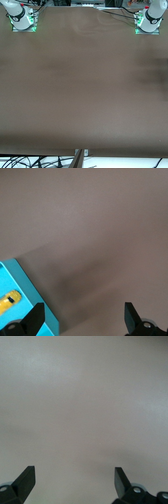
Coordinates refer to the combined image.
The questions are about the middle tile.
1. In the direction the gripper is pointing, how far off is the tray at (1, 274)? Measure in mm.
The remaining forward travel before the fingers are even with the tray at (1, 274) is 299 mm.
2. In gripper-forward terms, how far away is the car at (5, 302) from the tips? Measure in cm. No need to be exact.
In the pointing direction, the distance still to close between the jaws and the car at (5, 302) is 28 cm.
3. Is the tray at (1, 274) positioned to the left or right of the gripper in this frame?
Measured against the claw, the tray at (1, 274) lies left.
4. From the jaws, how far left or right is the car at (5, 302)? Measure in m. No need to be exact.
Relative to the jaws, the side-to-side position of the car at (5, 302) is 0.29 m left.
